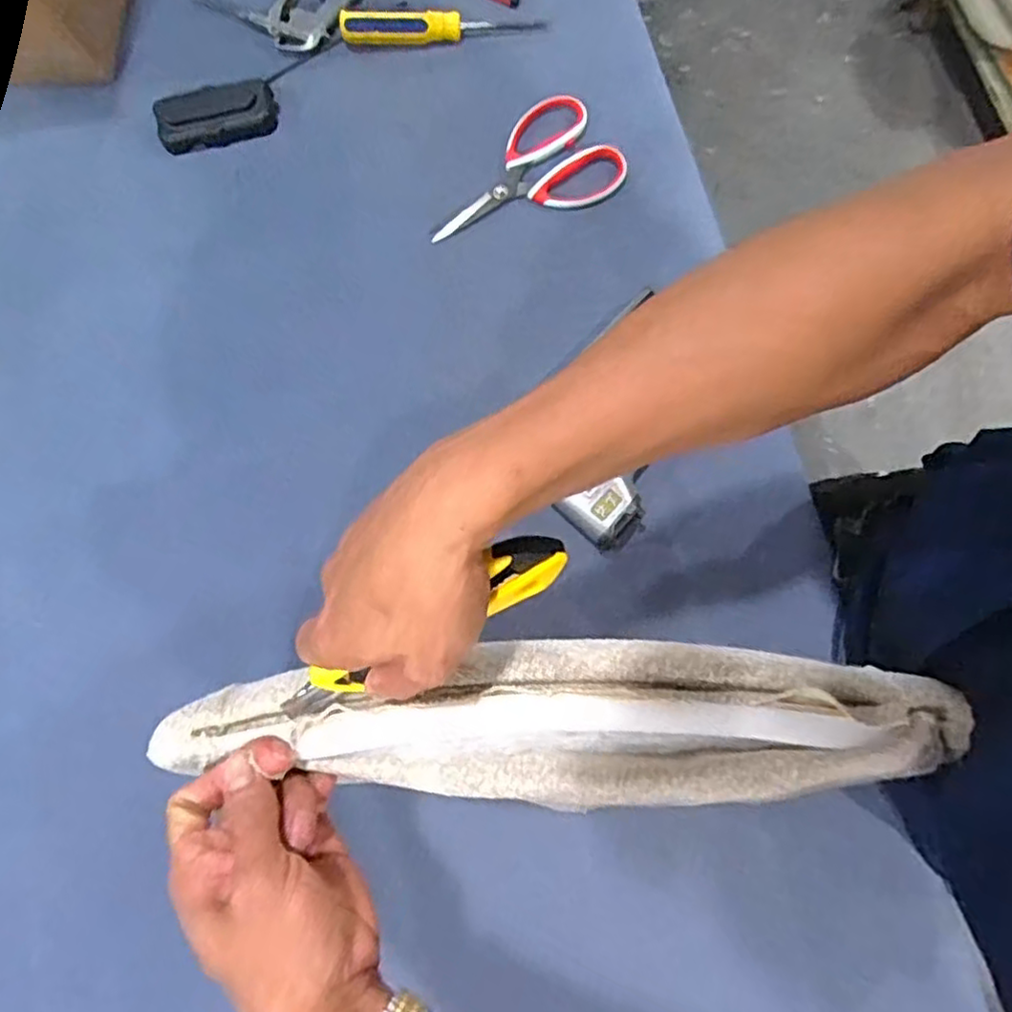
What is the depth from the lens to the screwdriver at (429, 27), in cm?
65.0
